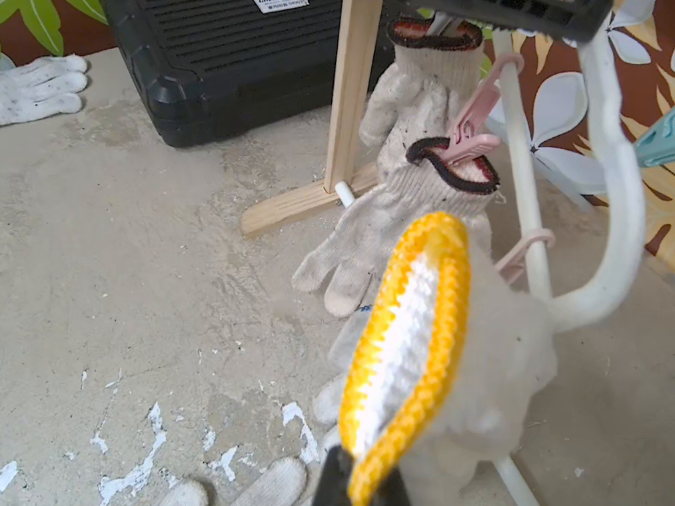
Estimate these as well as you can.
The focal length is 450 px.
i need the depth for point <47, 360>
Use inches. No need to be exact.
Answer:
15
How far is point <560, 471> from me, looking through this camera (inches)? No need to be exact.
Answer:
14
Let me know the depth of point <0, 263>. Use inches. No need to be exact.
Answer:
17
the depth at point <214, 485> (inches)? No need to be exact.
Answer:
13
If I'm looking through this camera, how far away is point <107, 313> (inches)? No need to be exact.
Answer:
16
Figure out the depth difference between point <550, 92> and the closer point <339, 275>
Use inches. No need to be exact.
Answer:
5
